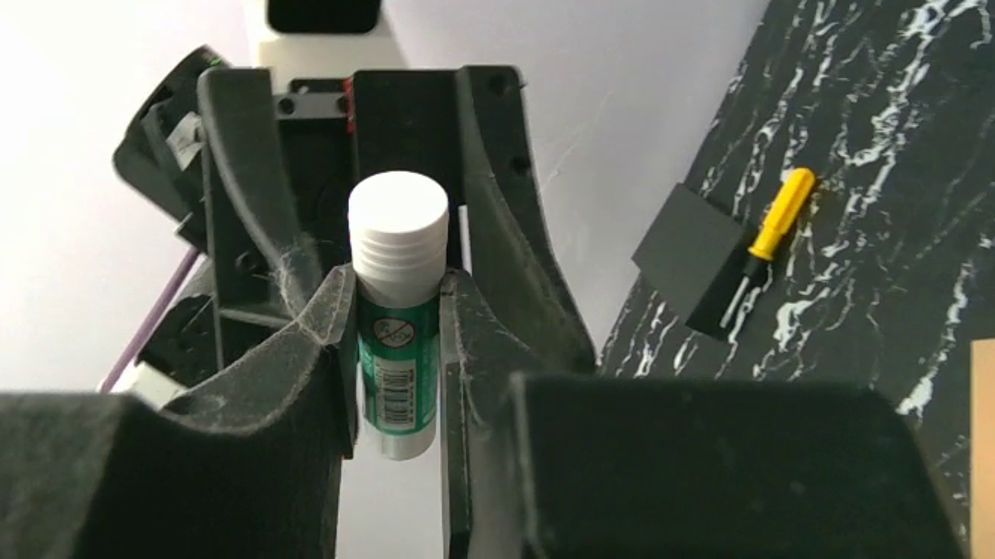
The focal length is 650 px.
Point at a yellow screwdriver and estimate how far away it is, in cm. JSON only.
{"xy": [792, 197], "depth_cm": 53.5}
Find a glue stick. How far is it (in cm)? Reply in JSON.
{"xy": [397, 202], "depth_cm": 13.0}
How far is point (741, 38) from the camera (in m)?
0.785
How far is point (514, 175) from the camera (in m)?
0.212
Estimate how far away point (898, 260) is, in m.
0.426
